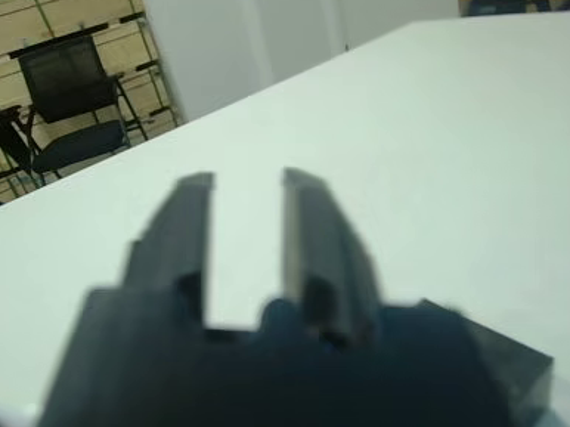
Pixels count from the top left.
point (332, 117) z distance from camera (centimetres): 53.2
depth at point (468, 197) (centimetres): 32.0
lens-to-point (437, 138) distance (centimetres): 41.5
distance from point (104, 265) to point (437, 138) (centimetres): 31.9
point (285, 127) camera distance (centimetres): 53.8
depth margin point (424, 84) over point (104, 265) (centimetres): 19.7
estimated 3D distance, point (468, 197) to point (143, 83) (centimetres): 298.2
